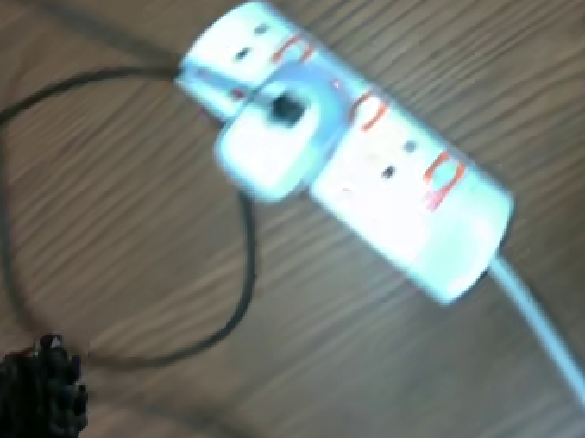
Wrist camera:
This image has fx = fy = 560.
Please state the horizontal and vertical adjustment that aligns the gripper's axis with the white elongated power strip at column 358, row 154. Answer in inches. 0.1 to the left, 1.9 down
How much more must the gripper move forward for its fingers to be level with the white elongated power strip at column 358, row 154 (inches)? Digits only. 8.1
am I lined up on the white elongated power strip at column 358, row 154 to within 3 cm no
